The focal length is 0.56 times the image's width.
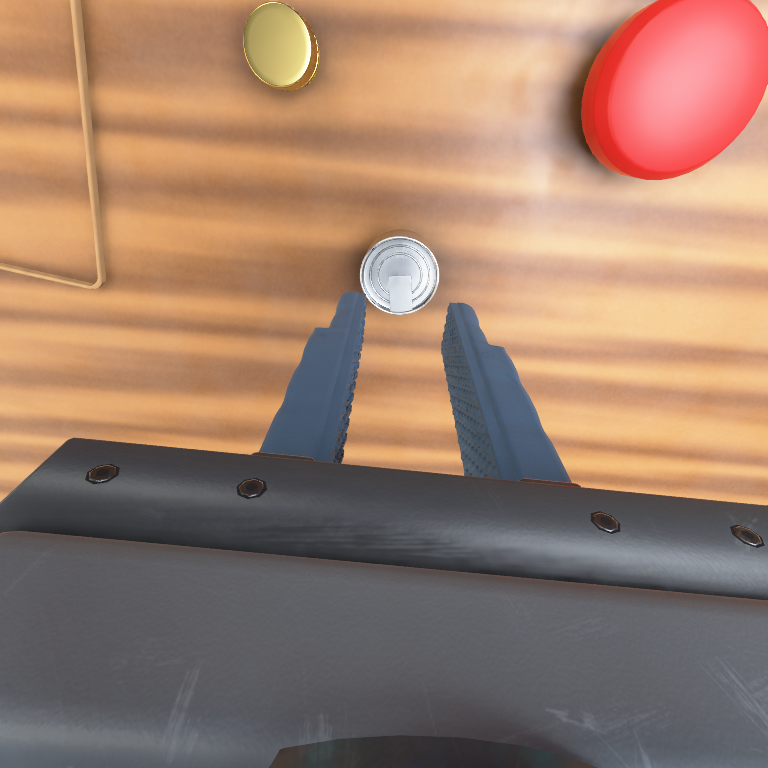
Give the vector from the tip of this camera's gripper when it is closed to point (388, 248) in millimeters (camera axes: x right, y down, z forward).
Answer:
(-7, -51, 55)

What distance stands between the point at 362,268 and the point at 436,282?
0.045m

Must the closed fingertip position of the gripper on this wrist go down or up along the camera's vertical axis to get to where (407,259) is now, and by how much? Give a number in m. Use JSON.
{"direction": "up", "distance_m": 0.045}

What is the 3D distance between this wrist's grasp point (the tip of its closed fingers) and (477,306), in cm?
10.8

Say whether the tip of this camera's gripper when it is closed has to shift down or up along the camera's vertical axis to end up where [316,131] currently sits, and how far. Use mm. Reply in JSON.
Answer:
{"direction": "up", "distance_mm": 114}

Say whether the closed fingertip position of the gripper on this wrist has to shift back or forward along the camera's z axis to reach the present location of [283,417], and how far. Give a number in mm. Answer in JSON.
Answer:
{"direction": "back", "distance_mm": 97}

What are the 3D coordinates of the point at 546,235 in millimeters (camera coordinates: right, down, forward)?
(100, -91, 273)

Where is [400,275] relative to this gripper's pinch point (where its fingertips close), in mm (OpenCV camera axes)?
(0, -36, 61)

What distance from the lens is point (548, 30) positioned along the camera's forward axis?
0.739ft

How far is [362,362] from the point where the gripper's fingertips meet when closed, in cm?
12.0

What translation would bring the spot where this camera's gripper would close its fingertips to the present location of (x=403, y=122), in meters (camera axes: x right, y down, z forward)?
(0.001, -0.117, 0.042)

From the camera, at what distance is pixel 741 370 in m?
0.310

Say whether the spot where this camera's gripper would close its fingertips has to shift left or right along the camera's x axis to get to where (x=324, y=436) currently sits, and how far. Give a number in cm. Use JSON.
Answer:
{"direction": "left", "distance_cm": 2.4}

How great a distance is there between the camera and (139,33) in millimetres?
234

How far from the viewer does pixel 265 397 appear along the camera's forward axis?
34.2cm

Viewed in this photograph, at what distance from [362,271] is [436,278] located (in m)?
0.044

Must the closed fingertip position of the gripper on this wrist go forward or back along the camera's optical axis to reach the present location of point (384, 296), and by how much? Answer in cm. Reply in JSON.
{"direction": "forward", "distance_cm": 7.0}

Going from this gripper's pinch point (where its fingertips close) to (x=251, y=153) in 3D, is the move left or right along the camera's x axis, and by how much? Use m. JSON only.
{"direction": "left", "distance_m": 0.087}

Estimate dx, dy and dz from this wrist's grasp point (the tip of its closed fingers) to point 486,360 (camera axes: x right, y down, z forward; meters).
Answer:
(0.024, 0.021, -0.058)

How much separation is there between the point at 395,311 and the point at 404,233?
46 millimetres
